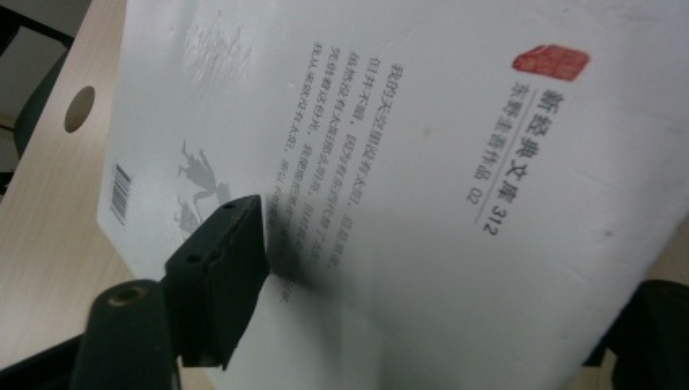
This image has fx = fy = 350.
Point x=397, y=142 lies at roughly 7.9 cm from the camera.
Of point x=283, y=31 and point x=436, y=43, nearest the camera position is point x=436, y=43.
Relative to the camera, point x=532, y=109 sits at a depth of 6.4 cm.
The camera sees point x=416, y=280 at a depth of 7.4 cm.
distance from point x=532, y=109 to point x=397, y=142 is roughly 2.7 cm
